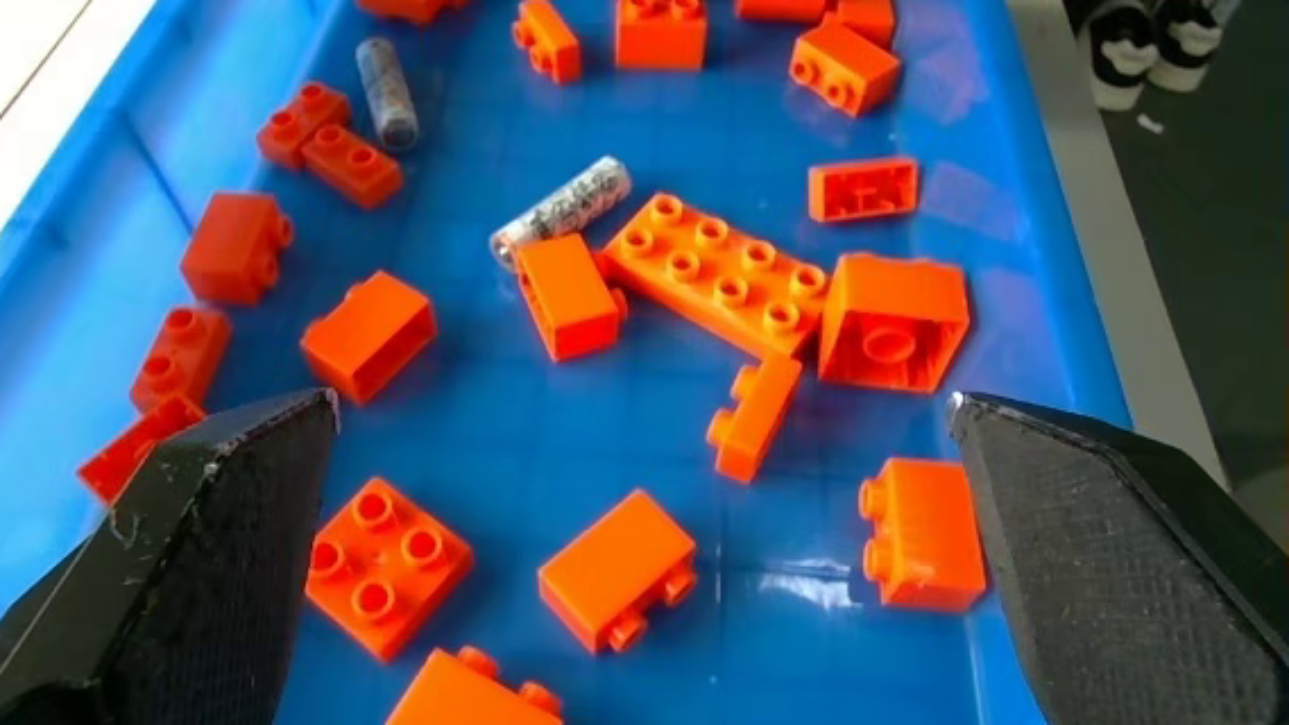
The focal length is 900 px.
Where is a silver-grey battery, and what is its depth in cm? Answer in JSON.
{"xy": [601, 184], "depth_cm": 25.6}
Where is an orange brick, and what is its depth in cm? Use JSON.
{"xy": [633, 563], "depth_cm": 18.9}
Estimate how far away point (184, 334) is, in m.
0.226
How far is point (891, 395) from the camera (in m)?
0.228
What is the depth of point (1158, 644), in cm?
6.5
